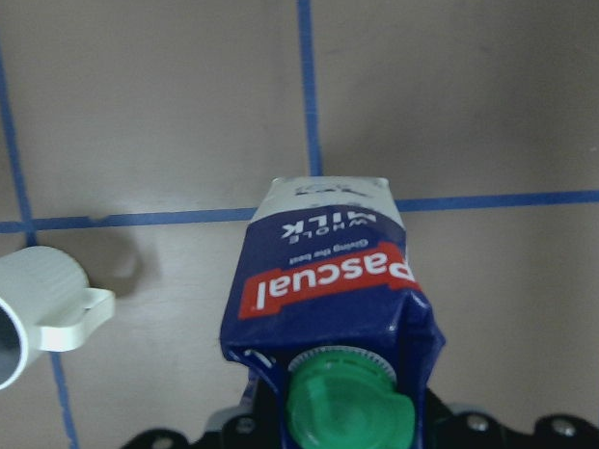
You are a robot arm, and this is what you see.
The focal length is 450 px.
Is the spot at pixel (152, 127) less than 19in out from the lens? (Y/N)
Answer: Y.
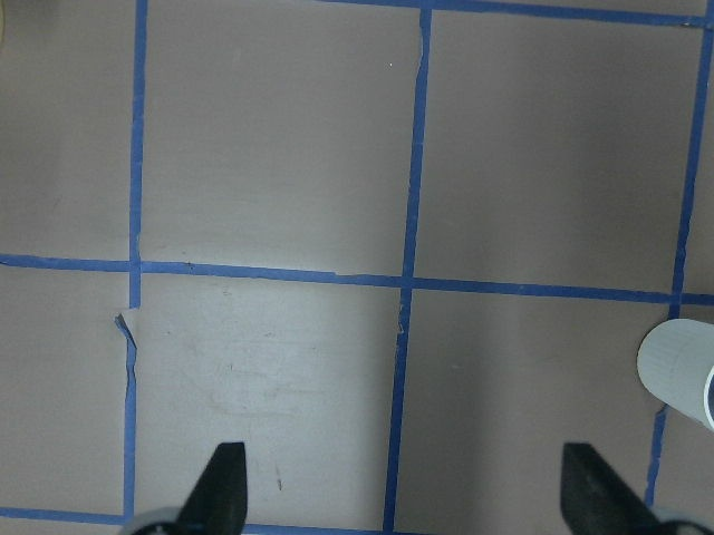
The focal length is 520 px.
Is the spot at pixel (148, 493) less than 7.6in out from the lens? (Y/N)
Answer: N.
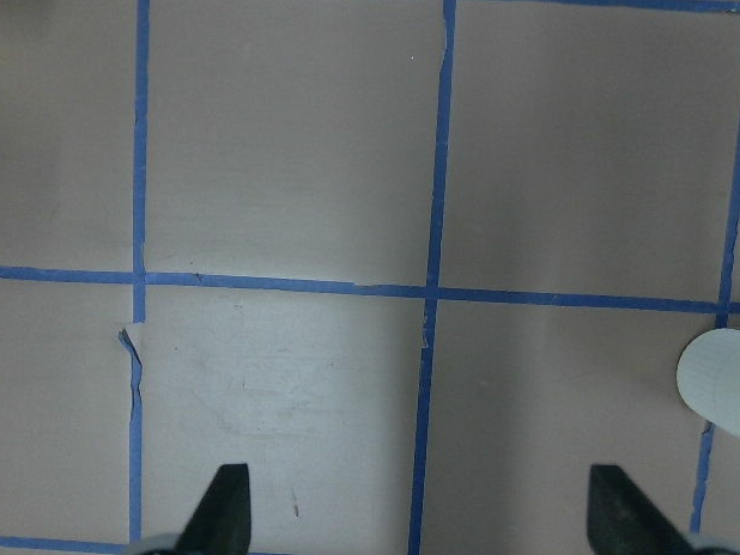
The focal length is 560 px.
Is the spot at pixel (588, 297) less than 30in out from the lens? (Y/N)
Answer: Y.
